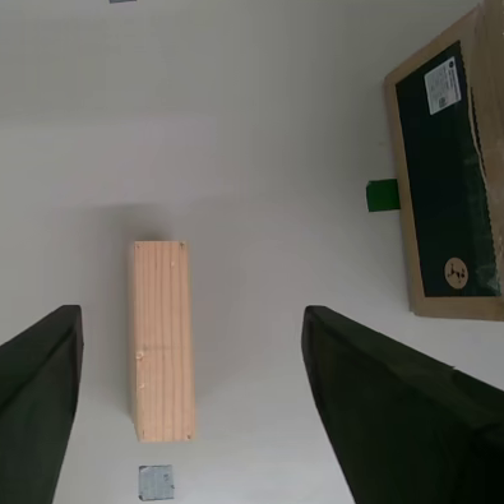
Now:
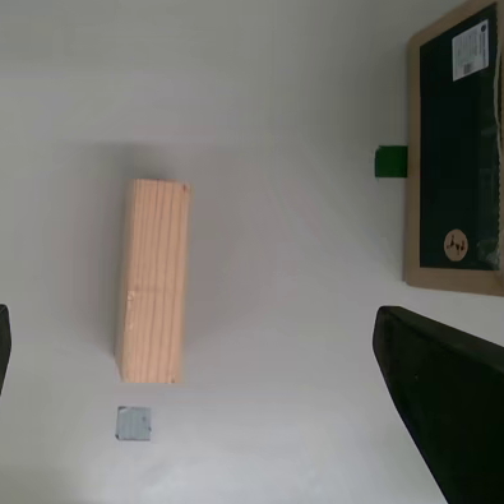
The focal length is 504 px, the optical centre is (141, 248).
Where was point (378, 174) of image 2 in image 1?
[371, 208]
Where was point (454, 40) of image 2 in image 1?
[426, 76]
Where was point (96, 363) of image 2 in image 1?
[113, 423]
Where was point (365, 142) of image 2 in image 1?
[355, 179]
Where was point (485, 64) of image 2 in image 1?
[458, 97]
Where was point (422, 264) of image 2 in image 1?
[427, 294]
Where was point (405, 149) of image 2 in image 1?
[394, 183]
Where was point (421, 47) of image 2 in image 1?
[397, 85]
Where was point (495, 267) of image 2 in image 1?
[497, 292]
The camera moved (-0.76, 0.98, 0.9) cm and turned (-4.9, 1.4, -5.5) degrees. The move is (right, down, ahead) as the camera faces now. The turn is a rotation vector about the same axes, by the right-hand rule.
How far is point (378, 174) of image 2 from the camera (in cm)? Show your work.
Match in image 1: (371, 208)
Lens distortion: small
Corrected for the turn = (371, 208) rotated by (4.9, -1.4, 5.5) degrees = (363, 187)
Shift in x = 363 - 378 = -15 px
Pixels from centre = 363 - 141 = 222 px
Depth = (focal length * move right - pixels from centre * move ahead) / shift = (504 * (-0.76) - 222 * 0.9) / (-15) = (-383.04 - 199.8) / (-15) = -582.84 / (-15) = 38.9 cm
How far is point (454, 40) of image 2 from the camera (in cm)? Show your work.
Match in image 1: (426, 76)
Lens distortion: too large to triangulate
Depth by eye ≈ 33.6 cm
